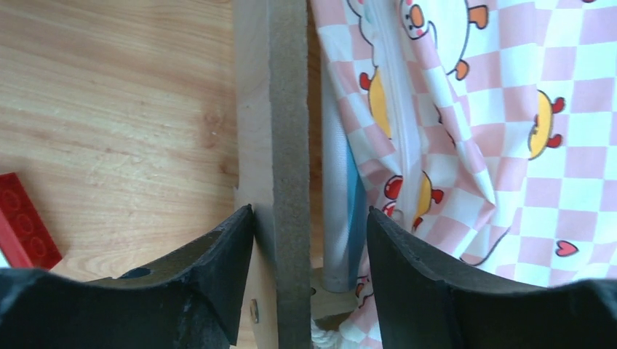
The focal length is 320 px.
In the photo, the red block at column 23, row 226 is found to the left of the gripper.
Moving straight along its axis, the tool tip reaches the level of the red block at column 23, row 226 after 1.3 centimetres.
